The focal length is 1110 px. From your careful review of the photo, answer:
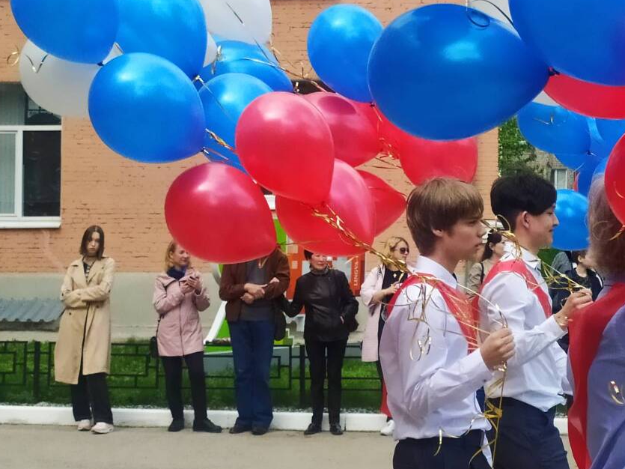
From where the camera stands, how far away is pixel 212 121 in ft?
12.5

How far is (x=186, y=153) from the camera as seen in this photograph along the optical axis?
12.1 feet

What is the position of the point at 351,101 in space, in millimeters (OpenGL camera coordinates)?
(145, 494, -4132)

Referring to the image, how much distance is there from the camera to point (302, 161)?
3.40m

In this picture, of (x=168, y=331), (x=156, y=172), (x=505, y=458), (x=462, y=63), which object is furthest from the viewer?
(x=156, y=172)

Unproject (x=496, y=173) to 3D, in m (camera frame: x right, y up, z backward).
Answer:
(2.61, 0.86, -15.66)

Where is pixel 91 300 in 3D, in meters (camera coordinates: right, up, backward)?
(-1.99, -0.60, -10.20)

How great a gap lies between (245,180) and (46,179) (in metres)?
14.2

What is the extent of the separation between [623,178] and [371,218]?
111 centimetres

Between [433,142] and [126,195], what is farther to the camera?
[126,195]

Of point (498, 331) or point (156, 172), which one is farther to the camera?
point (156, 172)

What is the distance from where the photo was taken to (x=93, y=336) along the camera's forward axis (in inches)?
402

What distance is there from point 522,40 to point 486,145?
12.5 meters

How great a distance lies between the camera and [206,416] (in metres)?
10.4

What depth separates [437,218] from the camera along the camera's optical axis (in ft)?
12.2

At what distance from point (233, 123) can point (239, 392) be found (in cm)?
653

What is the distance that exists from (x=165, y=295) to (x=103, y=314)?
591 mm

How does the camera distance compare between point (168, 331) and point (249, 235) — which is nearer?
point (249, 235)

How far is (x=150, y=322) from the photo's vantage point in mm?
16594

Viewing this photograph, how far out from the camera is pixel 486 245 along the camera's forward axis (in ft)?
15.1

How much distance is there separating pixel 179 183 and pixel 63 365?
7.06 metres

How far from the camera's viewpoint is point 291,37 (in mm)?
16000

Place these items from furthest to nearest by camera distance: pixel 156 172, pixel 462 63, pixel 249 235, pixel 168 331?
pixel 156 172 → pixel 168 331 → pixel 249 235 → pixel 462 63
